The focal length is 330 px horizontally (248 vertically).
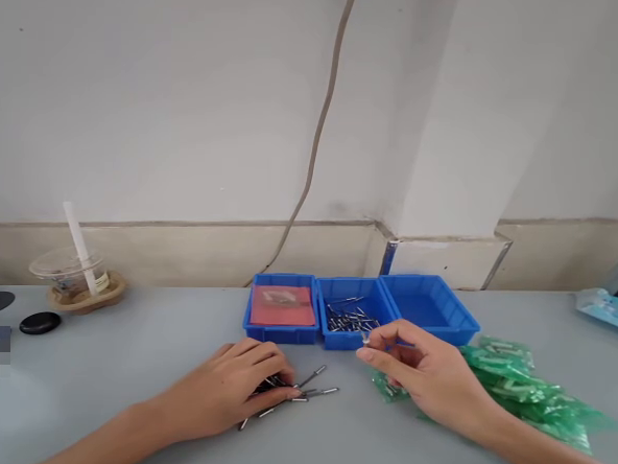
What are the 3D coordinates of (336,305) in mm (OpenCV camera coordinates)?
(42, 155, 506)

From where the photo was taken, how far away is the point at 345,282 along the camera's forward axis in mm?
526

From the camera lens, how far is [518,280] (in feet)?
2.235

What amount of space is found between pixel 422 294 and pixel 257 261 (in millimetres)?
305

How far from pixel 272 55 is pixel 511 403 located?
613 mm

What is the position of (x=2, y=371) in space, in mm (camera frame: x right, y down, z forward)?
(-431, 260, 401)

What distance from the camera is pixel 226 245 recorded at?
612mm

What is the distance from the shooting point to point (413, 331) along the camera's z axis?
0.324 m

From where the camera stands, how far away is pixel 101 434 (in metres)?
0.245

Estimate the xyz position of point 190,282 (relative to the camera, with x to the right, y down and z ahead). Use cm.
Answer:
(-25.2, 14.4, 66.6)

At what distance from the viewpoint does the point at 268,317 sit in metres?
0.406

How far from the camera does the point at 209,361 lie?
33.2 centimetres

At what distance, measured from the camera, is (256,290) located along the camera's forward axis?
18.67 inches

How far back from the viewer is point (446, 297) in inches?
19.52

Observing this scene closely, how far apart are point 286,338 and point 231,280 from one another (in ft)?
0.945

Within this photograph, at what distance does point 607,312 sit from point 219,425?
0.567m
